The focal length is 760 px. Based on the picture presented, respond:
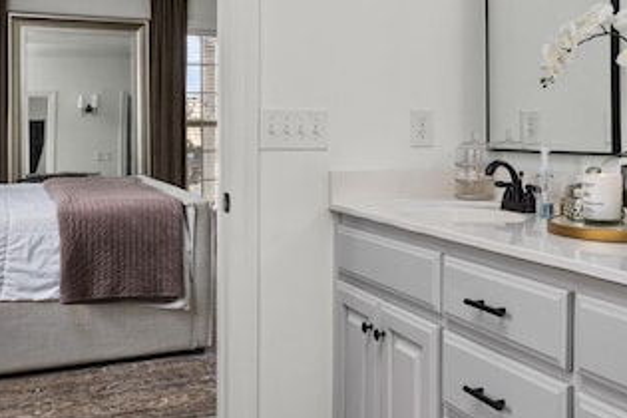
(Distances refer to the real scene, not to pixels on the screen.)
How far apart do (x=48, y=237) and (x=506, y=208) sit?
2355mm

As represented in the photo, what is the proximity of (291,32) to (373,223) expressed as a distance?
0.63 metres

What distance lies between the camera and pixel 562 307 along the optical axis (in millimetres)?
1342

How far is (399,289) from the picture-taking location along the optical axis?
192cm

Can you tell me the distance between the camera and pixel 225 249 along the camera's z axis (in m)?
2.28

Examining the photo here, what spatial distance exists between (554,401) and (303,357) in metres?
1.07

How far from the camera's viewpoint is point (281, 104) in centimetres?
225

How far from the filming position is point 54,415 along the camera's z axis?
126 inches

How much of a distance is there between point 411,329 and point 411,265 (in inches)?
6.2

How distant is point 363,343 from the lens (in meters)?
2.15

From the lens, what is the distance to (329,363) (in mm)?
2368

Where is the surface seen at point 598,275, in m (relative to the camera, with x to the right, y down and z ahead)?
(0.47, 0.11, 1.22)

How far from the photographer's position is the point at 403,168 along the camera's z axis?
2397mm

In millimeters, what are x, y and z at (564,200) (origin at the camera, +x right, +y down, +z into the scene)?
(583, -20, 1716)

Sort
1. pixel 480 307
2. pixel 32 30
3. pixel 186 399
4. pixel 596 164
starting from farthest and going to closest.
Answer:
pixel 32 30
pixel 186 399
pixel 596 164
pixel 480 307

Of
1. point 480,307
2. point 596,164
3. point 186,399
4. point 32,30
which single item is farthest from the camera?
point 32,30

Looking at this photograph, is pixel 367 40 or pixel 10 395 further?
pixel 10 395

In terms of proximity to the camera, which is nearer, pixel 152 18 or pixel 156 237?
pixel 156 237

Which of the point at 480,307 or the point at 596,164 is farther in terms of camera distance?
the point at 596,164

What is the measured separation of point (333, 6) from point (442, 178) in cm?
65

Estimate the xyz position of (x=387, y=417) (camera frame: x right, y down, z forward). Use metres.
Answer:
(0.20, 0.54, 2.02)

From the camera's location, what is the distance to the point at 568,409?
53.1 inches

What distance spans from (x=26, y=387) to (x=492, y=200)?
7.67 feet
